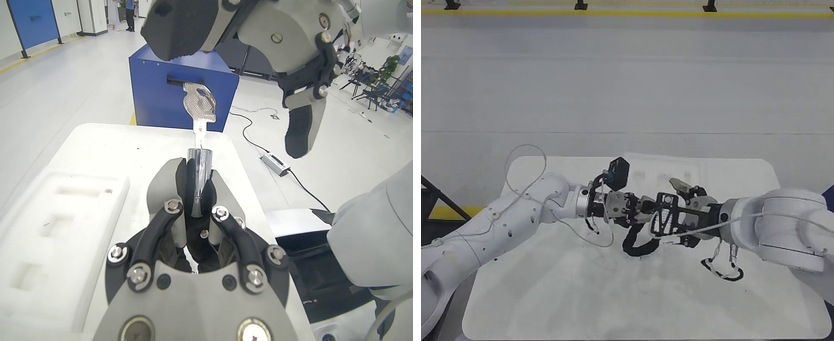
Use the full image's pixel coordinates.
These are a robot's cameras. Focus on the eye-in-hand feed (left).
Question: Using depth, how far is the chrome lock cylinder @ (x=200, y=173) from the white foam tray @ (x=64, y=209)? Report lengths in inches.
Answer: 14.0 in

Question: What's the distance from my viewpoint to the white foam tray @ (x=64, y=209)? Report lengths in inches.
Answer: 12.3 in

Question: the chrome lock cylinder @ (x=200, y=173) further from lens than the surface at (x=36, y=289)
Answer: no

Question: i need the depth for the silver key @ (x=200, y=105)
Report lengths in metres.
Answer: 0.119 m

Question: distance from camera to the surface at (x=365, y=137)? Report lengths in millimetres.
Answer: 2555 mm

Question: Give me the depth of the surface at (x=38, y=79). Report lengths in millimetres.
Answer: 2124 mm

